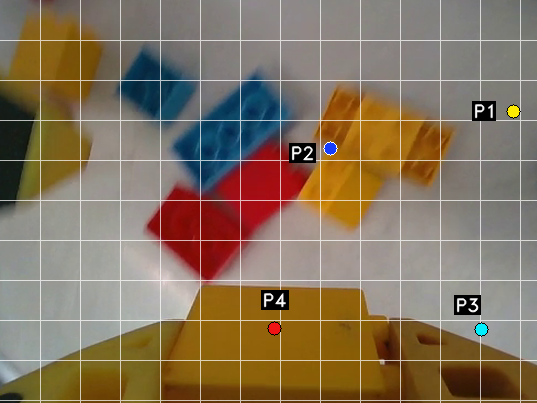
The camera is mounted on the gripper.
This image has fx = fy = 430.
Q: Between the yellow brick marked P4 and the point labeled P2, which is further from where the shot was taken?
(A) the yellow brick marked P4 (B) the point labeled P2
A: B
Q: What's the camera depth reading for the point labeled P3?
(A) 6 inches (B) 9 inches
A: B
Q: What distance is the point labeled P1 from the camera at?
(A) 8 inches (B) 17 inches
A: A
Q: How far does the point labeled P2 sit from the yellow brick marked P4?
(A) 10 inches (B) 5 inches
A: B
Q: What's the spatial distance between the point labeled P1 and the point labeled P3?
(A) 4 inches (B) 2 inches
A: A
